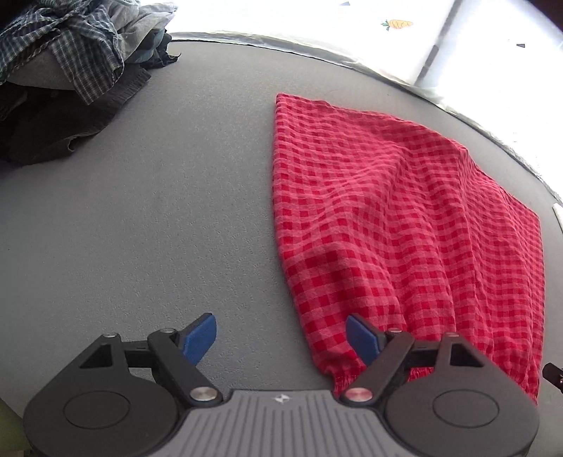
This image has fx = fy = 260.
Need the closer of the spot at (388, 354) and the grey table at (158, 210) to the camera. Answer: the spot at (388, 354)
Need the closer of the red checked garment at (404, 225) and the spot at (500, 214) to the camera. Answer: the red checked garment at (404, 225)
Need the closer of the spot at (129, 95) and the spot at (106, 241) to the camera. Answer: the spot at (106, 241)
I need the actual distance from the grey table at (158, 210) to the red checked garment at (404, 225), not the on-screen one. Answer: 25.0cm
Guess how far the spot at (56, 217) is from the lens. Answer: 20.8cm
